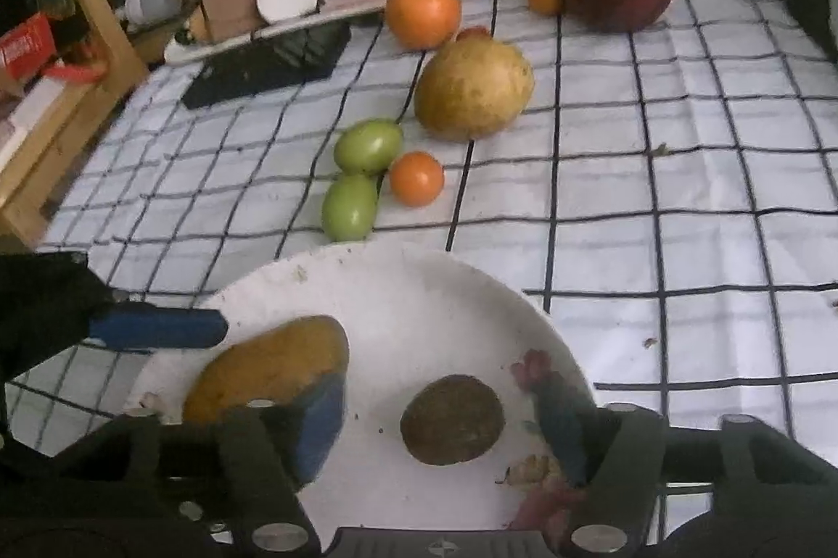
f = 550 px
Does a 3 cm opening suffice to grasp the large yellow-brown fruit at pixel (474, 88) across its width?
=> No
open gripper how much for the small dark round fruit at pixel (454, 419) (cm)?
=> 3.5 cm
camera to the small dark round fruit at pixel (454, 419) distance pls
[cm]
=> 17.0 cm
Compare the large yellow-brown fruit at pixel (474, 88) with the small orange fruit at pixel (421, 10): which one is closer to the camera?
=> The large yellow-brown fruit
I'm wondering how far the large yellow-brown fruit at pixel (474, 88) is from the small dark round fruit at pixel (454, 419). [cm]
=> 15.7 cm
